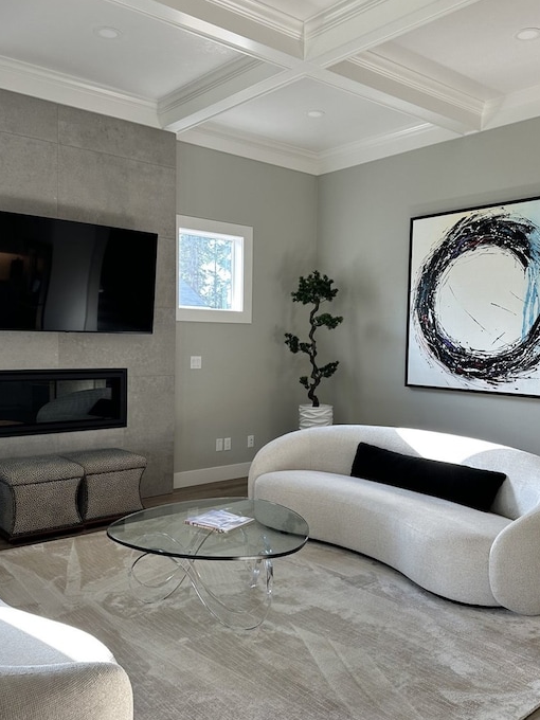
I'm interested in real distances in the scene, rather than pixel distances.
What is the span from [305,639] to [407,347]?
308cm

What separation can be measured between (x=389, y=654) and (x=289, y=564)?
1093mm

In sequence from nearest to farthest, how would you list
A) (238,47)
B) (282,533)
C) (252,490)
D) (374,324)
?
(282,533) < (238,47) < (252,490) < (374,324)

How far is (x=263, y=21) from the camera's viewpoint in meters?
3.56

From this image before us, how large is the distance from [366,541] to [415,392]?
6.24 ft

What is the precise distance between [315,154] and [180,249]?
168 cm

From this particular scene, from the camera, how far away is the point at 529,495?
3.39 metres

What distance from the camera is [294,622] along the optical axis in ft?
9.60

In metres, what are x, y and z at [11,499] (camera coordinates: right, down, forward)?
(-1.59, 0.86, 4.03)

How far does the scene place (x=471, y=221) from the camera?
4.89 meters

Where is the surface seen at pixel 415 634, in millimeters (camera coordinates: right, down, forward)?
(637, 1202, 2824)

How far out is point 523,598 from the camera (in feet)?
9.76

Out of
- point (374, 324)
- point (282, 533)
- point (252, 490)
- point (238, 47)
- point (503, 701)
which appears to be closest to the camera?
point (503, 701)

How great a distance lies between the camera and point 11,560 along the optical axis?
3.67m

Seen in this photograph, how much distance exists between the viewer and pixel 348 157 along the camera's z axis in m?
5.94

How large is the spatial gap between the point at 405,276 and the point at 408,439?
1.71 m

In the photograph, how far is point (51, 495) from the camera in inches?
163

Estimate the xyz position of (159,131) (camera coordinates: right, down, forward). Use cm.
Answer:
(-85, -176, 510)

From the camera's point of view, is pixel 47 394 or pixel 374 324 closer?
pixel 47 394

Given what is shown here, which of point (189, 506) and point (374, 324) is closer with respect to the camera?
point (189, 506)

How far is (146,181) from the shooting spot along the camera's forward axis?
5.05 meters

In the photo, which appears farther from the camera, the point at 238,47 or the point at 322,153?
the point at 322,153

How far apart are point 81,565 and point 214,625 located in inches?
41.6
